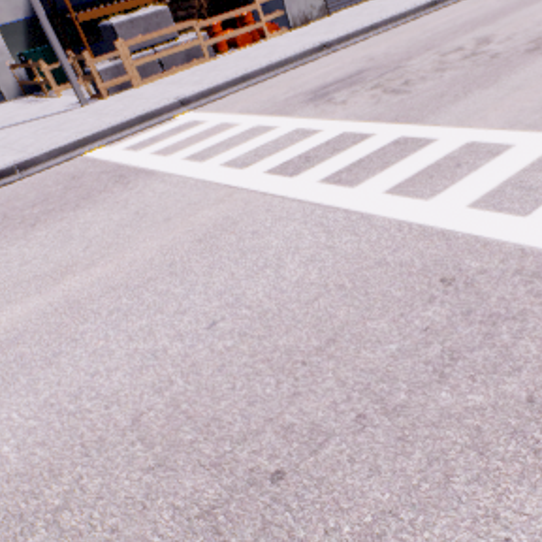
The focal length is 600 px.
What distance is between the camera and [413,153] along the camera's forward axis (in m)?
9.06

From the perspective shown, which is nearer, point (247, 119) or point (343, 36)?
point (247, 119)

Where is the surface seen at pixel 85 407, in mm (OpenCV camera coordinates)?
(-1594, 1255, 5666)

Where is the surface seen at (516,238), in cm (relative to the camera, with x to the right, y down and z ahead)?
(251, -34, 589)

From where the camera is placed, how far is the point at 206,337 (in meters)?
6.09

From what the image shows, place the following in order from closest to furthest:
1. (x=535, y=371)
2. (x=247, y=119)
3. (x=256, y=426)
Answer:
1. (x=535, y=371)
2. (x=256, y=426)
3. (x=247, y=119)

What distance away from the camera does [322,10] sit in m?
24.2

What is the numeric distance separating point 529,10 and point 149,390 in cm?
1583

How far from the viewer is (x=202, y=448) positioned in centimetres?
460

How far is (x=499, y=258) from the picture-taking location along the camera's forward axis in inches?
222

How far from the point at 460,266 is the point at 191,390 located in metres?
2.79

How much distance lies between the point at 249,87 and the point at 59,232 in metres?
8.52

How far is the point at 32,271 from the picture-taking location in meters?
9.30

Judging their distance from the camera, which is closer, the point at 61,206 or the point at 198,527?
the point at 198,527

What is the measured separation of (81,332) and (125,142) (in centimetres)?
920

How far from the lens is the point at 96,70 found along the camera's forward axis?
20417 millimetres

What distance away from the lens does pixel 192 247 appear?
8328 mm

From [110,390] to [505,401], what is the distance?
359 centimetres

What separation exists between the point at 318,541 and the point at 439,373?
1.64 m

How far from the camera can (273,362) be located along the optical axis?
532 centimetres

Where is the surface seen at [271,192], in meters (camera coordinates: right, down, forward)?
(0.10, -1.09, 9.33)

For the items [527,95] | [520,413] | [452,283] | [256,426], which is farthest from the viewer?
[527,95]

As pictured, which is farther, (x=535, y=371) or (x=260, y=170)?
(x=260, y=170)
